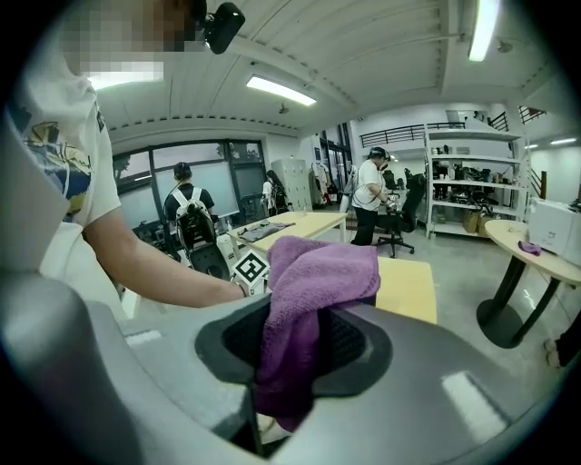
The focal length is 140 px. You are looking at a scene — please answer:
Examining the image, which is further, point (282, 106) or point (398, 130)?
point (398, 130)

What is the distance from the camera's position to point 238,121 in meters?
2.400

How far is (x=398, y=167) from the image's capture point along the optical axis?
6.317 metres

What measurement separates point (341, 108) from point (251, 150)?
7.892ft

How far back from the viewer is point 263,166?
11.236ft

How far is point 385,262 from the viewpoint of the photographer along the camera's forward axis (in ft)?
1.763

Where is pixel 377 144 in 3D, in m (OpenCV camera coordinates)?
(4.801, -5.022, 6.444)

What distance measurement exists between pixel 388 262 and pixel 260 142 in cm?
394.8

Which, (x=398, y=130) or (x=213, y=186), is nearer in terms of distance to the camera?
(x=213, y=186)

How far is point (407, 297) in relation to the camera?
341mm

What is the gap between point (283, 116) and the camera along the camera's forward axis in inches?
104.94

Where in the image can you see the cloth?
(313, 272)

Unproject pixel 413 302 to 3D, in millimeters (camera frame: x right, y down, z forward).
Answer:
(366, 219, 313)

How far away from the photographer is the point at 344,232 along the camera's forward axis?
1.428 meters

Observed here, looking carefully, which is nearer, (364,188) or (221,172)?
(364,188)

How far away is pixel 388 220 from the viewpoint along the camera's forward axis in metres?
1.628

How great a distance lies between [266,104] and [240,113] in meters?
0.575

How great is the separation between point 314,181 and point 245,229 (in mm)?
3366
